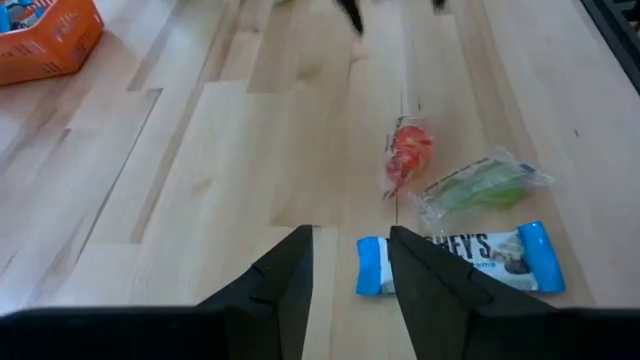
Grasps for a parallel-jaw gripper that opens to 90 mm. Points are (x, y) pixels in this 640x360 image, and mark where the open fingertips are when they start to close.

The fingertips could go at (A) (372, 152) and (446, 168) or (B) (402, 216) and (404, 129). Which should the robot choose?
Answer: A

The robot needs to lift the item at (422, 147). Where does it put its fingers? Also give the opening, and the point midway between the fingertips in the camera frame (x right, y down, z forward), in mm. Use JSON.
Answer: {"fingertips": [[356, 139], [467, 171]], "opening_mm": 72, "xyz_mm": [54, -18, 205]}

